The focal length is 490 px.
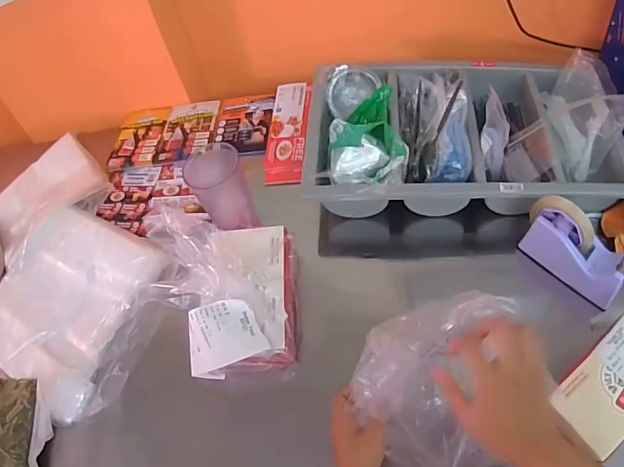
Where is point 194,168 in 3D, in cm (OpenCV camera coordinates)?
(-16.5, -9.1, 66.3)

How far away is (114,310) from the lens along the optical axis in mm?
701

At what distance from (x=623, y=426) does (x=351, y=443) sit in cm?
32.4

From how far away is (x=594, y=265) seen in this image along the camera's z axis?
58.0cm

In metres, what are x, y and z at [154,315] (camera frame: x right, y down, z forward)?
(-0.242, 0.122, 0.704)

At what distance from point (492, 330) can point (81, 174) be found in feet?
2.49

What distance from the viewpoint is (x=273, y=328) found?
601 millimetres

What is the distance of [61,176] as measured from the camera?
0.83m

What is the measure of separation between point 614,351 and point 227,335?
0.48 metres

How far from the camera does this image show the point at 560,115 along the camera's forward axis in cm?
71.6

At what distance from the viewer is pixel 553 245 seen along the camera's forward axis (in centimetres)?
60.5

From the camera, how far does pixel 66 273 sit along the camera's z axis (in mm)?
737

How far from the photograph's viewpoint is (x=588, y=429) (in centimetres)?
46.0

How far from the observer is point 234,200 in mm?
702

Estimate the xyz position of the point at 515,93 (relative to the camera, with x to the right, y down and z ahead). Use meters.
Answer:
(0.348, -0.247, 0.765)
